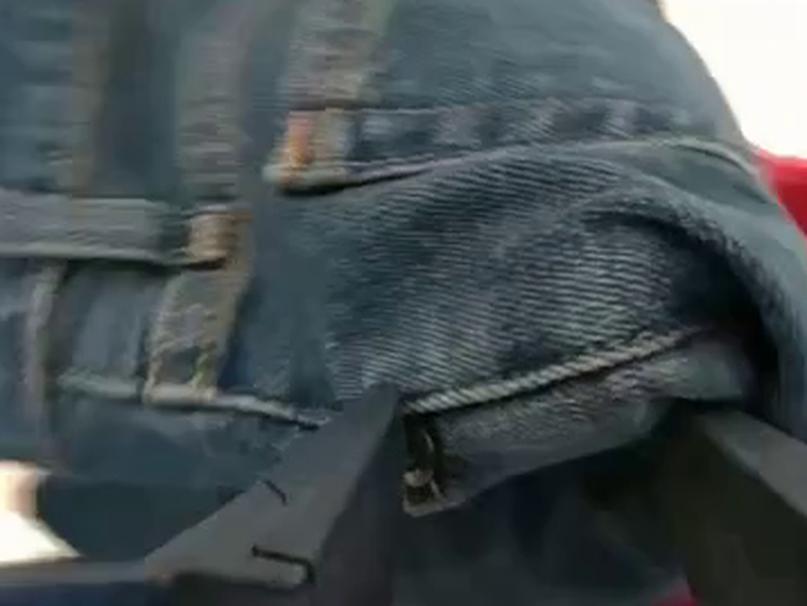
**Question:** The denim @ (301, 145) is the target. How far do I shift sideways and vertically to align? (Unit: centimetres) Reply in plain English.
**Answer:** The move is 4 centimetres to the left and 4 centimetres up.

